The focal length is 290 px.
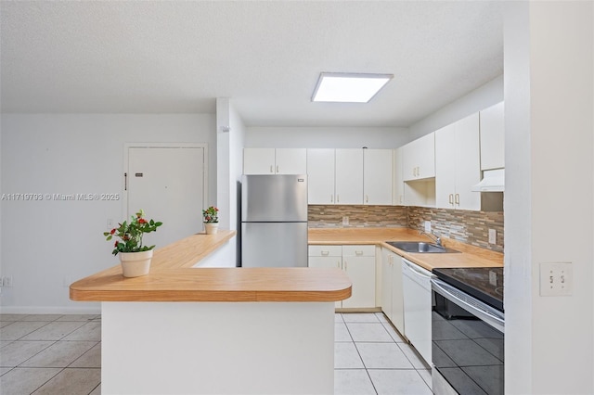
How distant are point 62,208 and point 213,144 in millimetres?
2049

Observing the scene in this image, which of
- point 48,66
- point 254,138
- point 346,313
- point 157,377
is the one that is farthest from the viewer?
point 254,138

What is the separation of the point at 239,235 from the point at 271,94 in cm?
166

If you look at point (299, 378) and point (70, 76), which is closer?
point (299, 378)

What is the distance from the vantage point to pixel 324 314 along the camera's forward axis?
1.19 m

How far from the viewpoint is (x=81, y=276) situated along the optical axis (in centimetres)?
364

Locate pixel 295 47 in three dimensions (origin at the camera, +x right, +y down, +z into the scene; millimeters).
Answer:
(-9, -1011, 1951)

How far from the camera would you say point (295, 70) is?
2.29 meters

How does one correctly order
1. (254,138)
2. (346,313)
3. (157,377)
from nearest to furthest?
(157,377) → (346,313) → (254,138)

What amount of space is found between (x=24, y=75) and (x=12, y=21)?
0.99 meters

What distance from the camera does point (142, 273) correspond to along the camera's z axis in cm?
131

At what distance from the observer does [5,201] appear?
3.64 meters

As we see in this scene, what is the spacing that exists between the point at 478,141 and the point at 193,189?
310 centimetres

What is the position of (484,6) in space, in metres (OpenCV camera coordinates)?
(1.01, -1.02, 1.55)

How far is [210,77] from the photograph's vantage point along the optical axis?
8.09ft

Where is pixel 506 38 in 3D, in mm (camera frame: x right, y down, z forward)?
(787, -598, 1087)

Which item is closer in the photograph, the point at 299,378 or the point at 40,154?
the point at 299,378

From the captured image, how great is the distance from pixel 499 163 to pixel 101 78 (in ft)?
10.5

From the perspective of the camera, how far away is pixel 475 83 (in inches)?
101

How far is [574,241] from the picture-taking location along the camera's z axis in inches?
39.0

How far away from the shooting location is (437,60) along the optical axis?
2.14 m

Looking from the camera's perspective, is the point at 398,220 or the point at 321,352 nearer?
the point at 321,352

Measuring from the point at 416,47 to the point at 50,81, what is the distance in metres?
3.08
